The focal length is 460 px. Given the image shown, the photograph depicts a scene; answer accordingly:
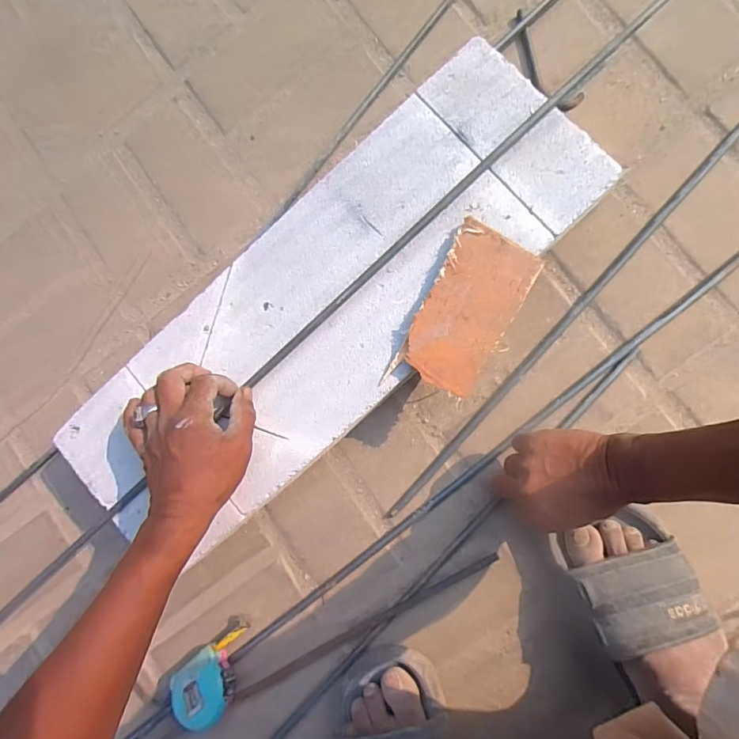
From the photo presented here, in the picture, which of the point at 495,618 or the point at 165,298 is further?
the point at 165,298

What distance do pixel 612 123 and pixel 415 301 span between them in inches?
11.74

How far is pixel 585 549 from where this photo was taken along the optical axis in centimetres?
43.8

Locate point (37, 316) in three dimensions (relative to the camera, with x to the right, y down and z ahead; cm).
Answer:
(-41.0, -6.6, 56.3)

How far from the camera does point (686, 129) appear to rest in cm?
48.2

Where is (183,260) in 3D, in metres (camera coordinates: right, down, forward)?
(-0.223, -0.131, 0.548)

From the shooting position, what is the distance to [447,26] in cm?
51.3

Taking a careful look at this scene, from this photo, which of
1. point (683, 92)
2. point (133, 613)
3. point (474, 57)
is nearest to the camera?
point (133, 613)

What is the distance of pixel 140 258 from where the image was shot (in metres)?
0.552

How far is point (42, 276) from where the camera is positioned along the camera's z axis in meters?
0.561

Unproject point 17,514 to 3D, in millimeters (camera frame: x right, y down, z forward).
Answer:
(-440, 181, 569)

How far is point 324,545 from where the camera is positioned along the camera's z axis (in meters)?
0.520

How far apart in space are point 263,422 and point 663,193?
48.4 cm

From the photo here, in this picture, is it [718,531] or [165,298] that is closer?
[718,531]

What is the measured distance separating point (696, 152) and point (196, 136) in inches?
21.94

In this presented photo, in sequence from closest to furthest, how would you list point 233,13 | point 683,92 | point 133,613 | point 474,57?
point 133,613 < point 474,57 < point 683,92 < point 233,13

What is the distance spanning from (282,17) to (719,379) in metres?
0.631

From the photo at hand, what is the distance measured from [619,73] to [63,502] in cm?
81.0

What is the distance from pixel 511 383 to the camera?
0.497m

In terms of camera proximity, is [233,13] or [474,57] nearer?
[474,57]

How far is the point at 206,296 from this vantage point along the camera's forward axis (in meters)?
0.465

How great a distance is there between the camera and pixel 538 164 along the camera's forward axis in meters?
0.429

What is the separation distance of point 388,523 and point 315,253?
301 mm
